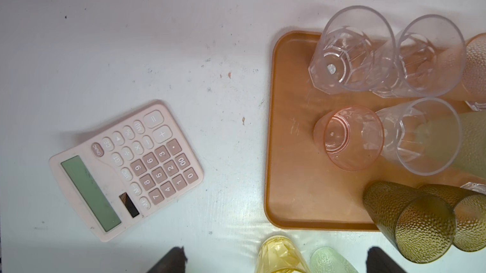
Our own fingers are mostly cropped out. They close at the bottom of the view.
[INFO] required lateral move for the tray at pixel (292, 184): right
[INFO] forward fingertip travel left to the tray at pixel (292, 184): 7.9 in
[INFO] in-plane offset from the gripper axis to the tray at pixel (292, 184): 1.2 in to the right; 4.5 in down
